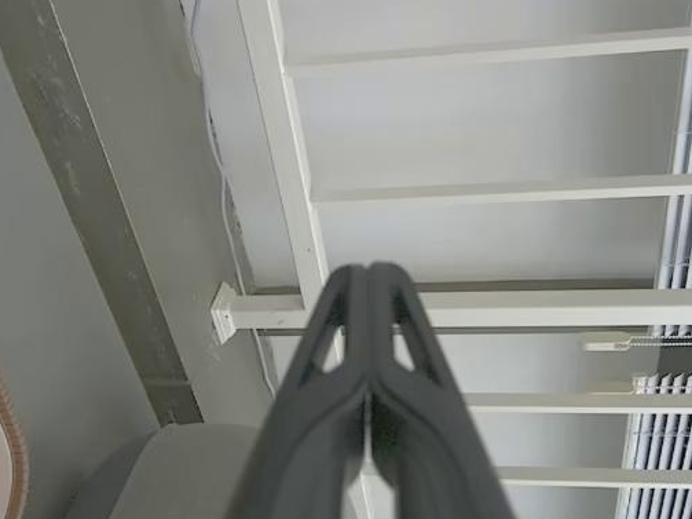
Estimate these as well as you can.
**Question:** hey which is further back, the white railing at pixel (566, 183) or pixel (667, 328)
**Answer:** I'd go with pixel (667, 328).

**Question:** hey which is further back, pixel (194, 84) or pixel (120, 515)
**Answer:** I'd go with pixel (194, 84).

**Question:** hey which is further back, pixel (596, 25) or pixel (650, 503)
**Answer:** I'd go with pixel (650, 503).

**Question:** dist the white railing at pixel (566, 183) to pixel (120, 515) (cm)?
**Answer:** Just about 64.5 centimetres.

**Question:** If you measured straight from pixel (456, 310) to pixel (194, 84) with a ruler, what would you get (cm)?
**Answer:** Somewhere around 51.8 centimetres.

**Question:** Along the viewing direction, how far away is pixel (456, 310) (cm)?
**Answer:** About 99.7 centimetres from the camera.

**Question:** Find the depth of pixel (168, 291). In cm, please.
**Answer:** Somewhere near 89.7 centimetres.

**Question:** how far away is pixel (596, 25) from pixel (667, 328)
In cm, please.
**Answer:** I get 46.9 centimetres.

